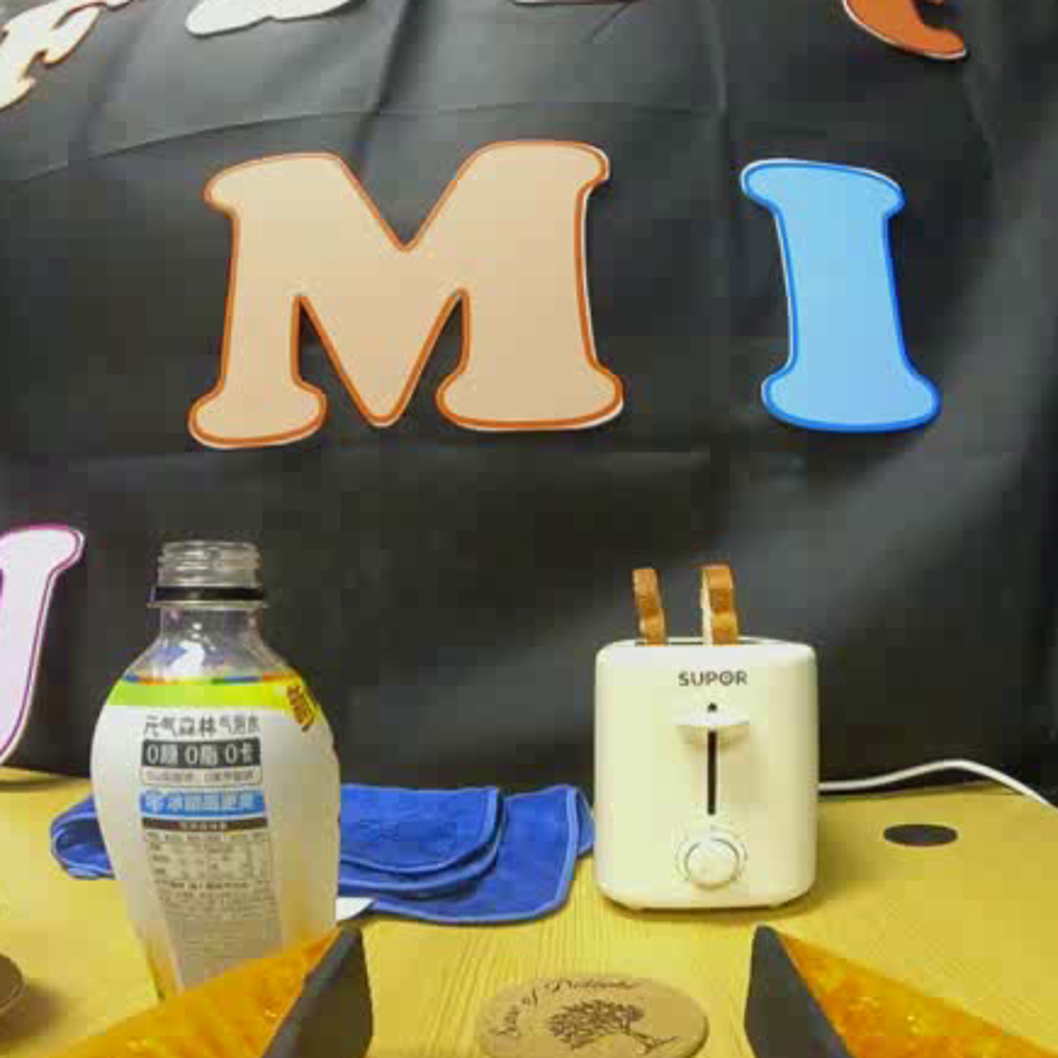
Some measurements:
(1) quick one: does the folded blue towel at (x=429, y=845) move right or left to get to the white toaster?
Solution: Right.
(2) in this photo, which way does the round cork coaster at (x=594, y=1027) have to slide to end up at the folded blue towel at (x=429, y=845): right or left?
Solution: Left.
(3) in terms of distance from the camera, is the round cork coaster at (x=594, y=1027) farther or closer than the folded blue towel at (x=429, y=845)?
Solution: Closer.
(4) Does the white toaster have a width larger than 8 centimetres?
Solution: Yes.
